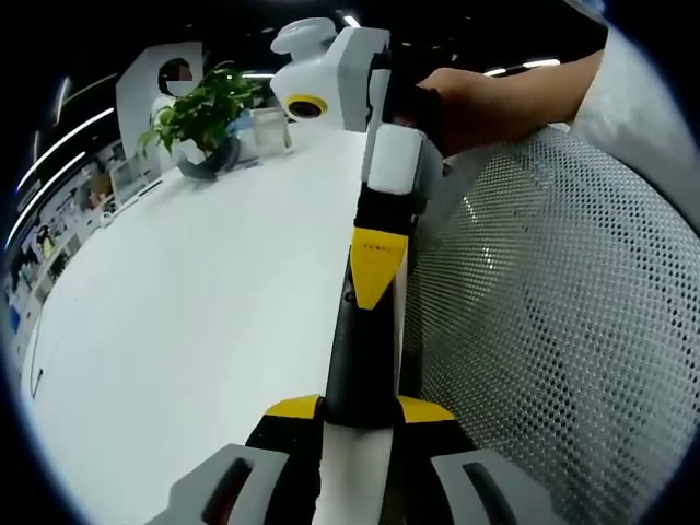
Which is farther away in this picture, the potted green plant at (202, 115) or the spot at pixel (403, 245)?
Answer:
The potted green plant at (202, 115).
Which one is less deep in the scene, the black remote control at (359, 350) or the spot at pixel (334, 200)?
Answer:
The black remote control at (359, 350).
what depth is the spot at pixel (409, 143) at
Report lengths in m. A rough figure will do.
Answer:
Approx. 0.08m.
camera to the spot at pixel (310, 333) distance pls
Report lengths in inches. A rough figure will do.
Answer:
Approx. 6in.
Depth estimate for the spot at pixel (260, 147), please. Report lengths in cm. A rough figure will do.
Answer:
Approx. 49cm.
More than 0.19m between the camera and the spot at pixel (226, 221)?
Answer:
Yes.
